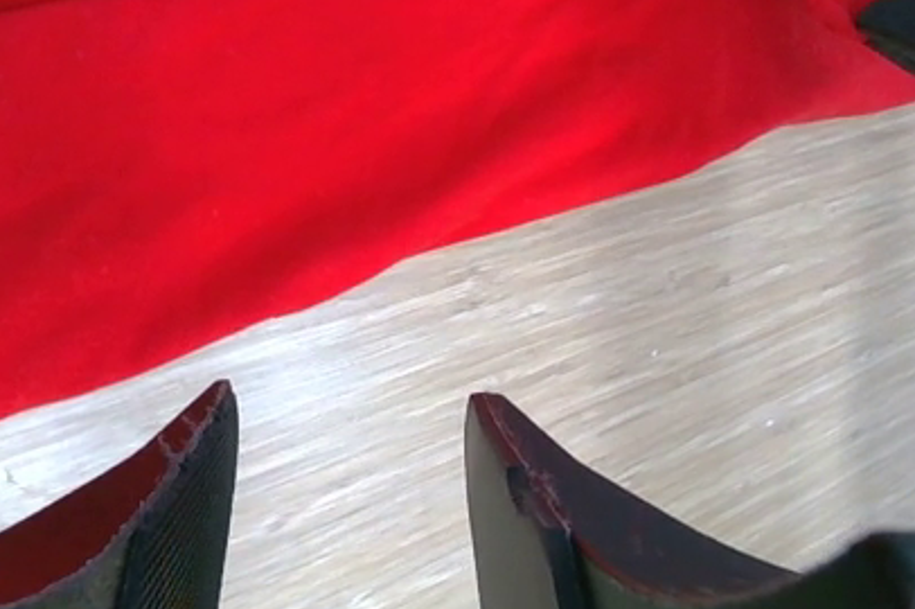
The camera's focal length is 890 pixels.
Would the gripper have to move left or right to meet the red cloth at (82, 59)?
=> left
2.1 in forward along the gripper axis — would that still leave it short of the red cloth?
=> yes
